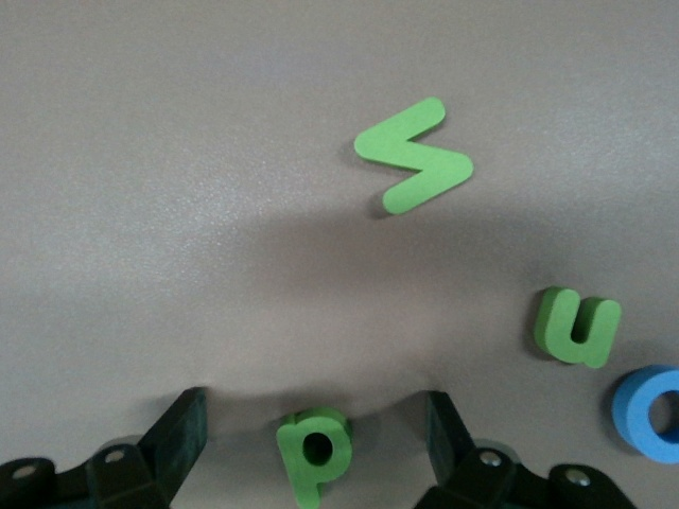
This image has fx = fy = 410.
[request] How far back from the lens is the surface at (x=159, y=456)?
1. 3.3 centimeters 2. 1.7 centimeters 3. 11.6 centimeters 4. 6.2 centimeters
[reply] 3
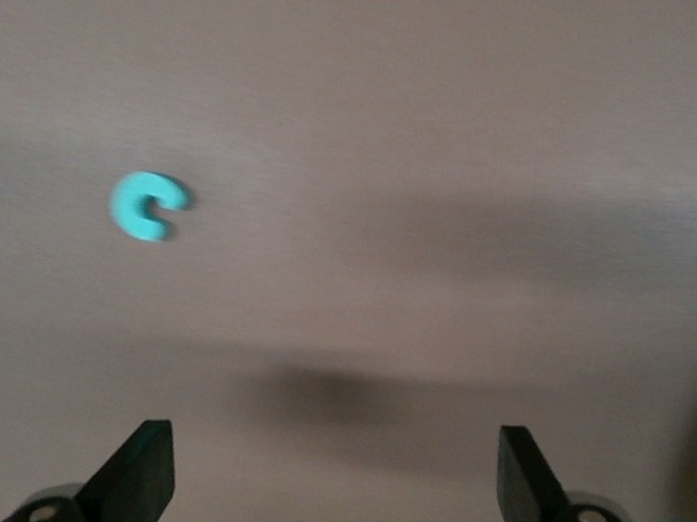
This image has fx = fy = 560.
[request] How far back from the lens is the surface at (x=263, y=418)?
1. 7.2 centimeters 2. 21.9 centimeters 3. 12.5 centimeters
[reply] 2
